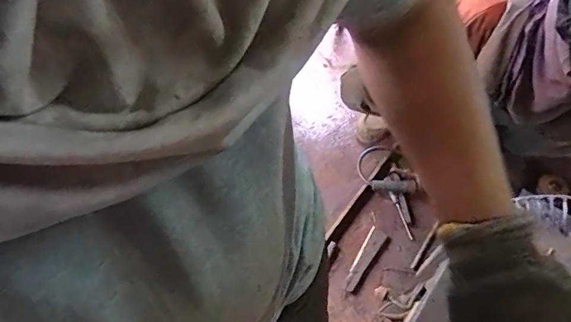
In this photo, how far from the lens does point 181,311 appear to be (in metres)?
0.295

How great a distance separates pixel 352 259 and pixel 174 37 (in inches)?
46.62

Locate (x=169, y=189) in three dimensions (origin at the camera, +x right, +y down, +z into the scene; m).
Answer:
(-0.061, 0.015, 0.232)

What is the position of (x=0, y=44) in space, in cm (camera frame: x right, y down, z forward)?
(-8.5, -3.5, 13.1)

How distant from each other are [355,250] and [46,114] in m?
1.208

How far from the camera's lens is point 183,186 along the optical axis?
238mm

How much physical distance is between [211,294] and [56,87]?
0.599ft

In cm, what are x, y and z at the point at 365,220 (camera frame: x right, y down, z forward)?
(24.5, 18.2, 134.2)

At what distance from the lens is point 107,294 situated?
0.248 meters

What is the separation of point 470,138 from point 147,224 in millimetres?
262

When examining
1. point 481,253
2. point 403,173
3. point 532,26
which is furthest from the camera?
point 403,173

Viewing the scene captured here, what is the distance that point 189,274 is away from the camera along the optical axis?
27.7 cm

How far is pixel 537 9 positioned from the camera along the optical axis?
2.814 ft

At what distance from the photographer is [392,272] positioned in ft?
4.100

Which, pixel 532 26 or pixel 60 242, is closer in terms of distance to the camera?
pixel 60 242

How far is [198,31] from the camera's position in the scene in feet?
0.593

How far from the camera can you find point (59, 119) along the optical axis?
166mm

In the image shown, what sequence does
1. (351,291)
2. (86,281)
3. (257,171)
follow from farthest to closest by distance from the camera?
(351,291) → (257,171) → (86,281)

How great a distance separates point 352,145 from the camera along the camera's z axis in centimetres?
150.6

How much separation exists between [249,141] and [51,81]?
0.369ft

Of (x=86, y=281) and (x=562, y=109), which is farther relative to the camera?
(x=562, y=109)

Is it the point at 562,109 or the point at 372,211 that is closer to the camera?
the point at 562,109
